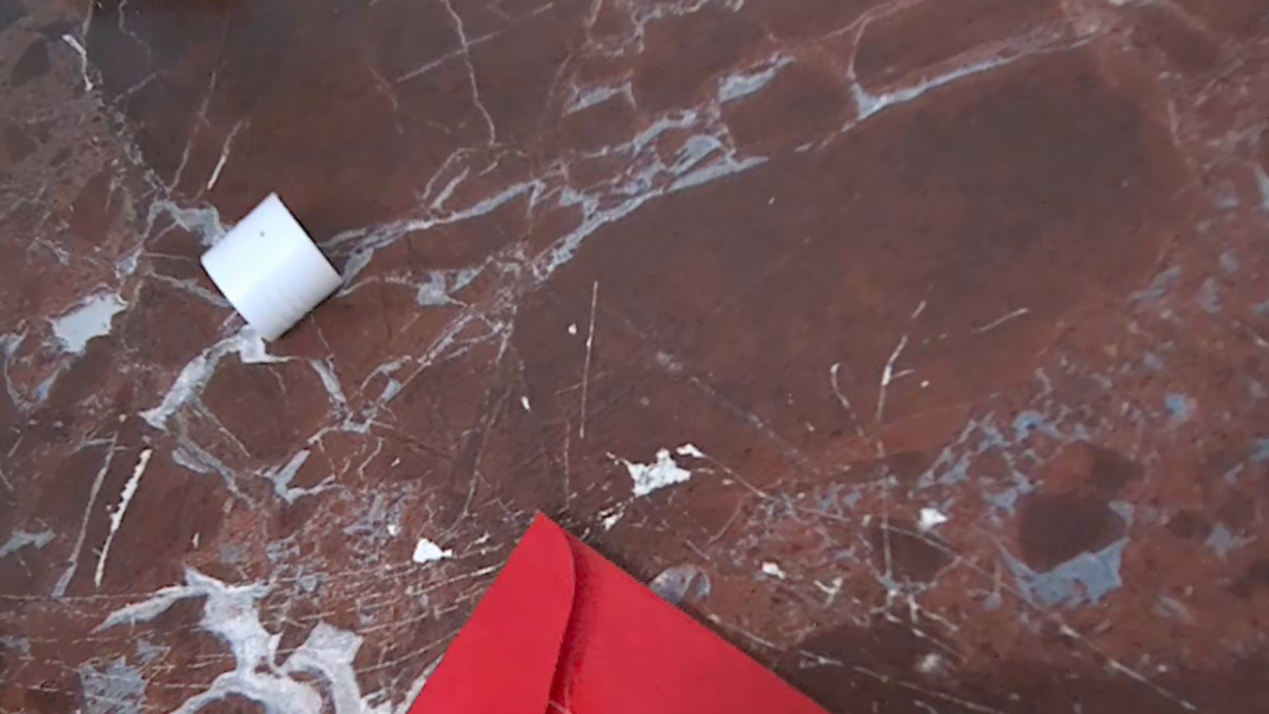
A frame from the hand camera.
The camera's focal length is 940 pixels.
Question: Could a parallel gripper set to 5 centimeters close around the white cap located at x=271, y=271? Return JSON.
Answer: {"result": true}

Question: What's the range from the camera to the white cap located at x=271, y=271? Use centimetres. No need to be exact. Return JSON.
Answer: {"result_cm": 21}

